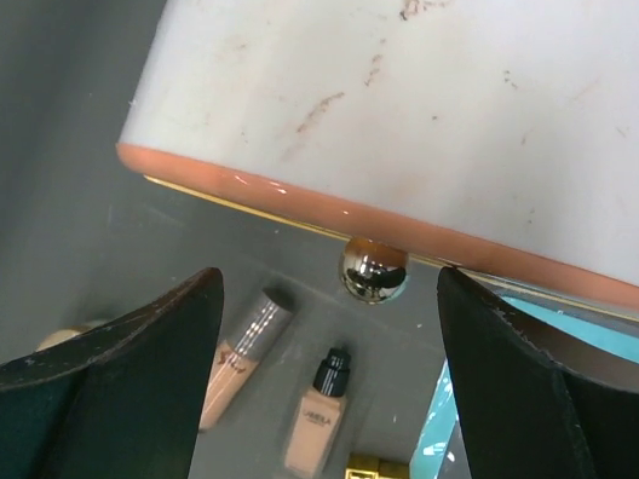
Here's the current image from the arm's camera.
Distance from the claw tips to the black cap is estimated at 213 mm.
